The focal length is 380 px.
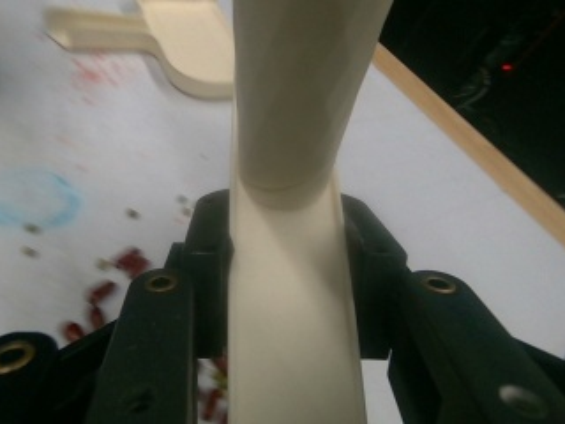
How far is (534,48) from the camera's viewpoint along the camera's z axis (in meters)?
1.62

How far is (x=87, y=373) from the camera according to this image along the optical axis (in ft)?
0.21

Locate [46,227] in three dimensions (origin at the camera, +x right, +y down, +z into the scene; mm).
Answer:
(-131, 8, 200)

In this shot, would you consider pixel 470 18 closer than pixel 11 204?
No

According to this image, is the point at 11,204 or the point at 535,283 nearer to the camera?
the point at 11,204

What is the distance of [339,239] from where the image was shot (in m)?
0.09

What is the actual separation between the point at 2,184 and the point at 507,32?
1850 millimetres

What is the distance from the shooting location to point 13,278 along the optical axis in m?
0.18

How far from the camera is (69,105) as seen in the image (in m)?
0.26

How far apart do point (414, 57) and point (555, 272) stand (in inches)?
52.06

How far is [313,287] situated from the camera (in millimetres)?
85

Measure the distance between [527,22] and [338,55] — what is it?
191.9cm

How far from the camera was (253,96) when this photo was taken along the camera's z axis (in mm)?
80

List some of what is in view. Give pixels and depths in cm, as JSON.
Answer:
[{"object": "cream handle", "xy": [288, 265], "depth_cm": 8.8}]

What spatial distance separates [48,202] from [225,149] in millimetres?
128

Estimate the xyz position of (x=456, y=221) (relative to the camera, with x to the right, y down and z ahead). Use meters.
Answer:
(0.142, 0.008, 0.330)

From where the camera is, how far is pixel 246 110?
84 mm

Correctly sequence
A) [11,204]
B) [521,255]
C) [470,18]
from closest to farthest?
[11,204]
[521,255]
[470,18]
